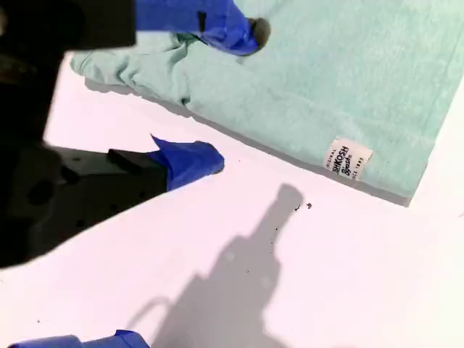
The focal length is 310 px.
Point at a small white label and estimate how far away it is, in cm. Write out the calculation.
Pixel: (346, 157)
Endpoints: (329, 149), (363, 167)
Size in the image = sqrt((363 - 329)**2 + (167 - 149)**2) = 38 px
True size ~ 1.9 cm
Depth = focal length * true size / size in the image = 310 * 1.9 / 38 = 15.5 cm
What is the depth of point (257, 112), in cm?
18.8
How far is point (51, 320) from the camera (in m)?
0.23
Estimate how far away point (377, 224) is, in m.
0.15
